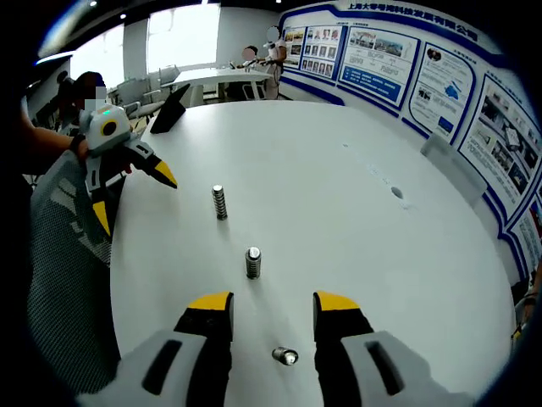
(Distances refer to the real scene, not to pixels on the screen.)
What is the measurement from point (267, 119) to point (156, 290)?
0.569m

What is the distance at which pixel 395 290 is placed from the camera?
20.6 cm

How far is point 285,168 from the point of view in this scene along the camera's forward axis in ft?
1.197

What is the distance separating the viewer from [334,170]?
0.385 metres

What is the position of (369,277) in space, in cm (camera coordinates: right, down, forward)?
(13.9, 9.9, 22.0)

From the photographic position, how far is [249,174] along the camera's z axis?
13.31 inches

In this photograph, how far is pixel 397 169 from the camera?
0.460 meters

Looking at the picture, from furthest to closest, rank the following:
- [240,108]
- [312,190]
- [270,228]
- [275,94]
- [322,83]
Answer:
[322,83] → [275,94] → [240,108] → [312,190] → [270,228]

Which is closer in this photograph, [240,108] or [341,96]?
[240,108]

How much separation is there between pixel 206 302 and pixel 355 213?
0.947 ft

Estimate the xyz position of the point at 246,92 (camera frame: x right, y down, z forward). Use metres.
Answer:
(-0.346, -1.477, 1.904)

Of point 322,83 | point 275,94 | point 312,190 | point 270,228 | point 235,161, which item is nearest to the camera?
point 270,228

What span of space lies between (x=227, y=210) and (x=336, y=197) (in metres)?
0.198

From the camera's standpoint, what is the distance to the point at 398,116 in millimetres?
1506

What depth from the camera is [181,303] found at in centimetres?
17.1

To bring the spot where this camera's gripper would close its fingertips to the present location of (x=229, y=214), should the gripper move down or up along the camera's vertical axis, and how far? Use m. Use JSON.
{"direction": "up", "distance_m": 0.055}

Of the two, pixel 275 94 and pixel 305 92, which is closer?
pixel 275 94

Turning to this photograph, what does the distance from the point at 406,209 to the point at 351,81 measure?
8.208 feet

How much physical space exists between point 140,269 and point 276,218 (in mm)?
219

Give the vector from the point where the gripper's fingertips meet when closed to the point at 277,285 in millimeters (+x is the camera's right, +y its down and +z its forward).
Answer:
(0, 31, 80)

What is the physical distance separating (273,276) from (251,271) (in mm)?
37

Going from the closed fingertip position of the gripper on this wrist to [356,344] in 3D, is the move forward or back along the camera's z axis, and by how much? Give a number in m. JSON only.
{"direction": "back", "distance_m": 0.076}

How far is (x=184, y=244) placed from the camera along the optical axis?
8.79 inches

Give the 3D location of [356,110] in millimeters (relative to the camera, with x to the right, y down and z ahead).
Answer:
(519, -621, 914)

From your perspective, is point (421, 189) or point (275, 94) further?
point (275, 94)

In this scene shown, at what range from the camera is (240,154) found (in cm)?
38.2

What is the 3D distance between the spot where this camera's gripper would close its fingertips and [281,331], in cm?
8.6
